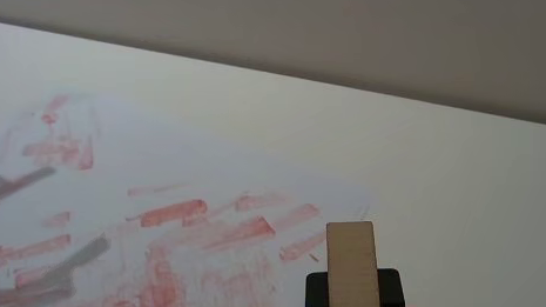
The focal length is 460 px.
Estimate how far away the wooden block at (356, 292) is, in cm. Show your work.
Actual size ≈ 1.7 cm
Opposite edges: (328, 294), (378, 292)
Size in pixels = √((378 - 328)² + (294 - 292)²) = 50 px
Depth = focal length · actual size / size in pixels = 460 · 1.7 / 50 = 15.6 cm
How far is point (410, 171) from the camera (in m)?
0.32
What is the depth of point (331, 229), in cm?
17.7
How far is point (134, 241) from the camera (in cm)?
29.3
